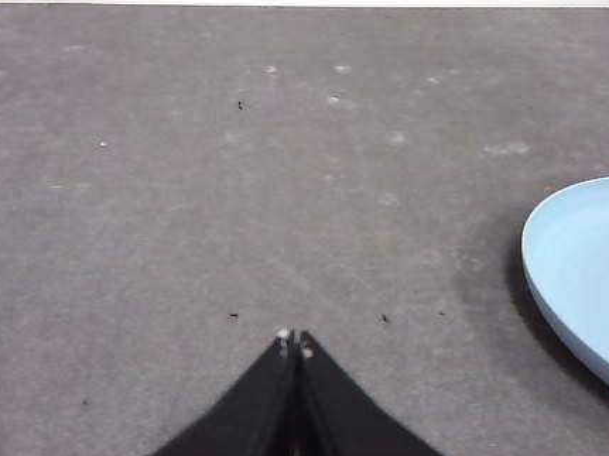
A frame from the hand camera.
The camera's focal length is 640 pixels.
**Is it the surface at (507, 44) or the surface at (444, 278) that's closer to the camera?**
surface at (444, 278)

**Give me the range from the camera to the surface at (472, 429). Give it in cm.**
26.0

**Can you tell how far the surface at (578, 339) is from the camera (cm)?**
27.2

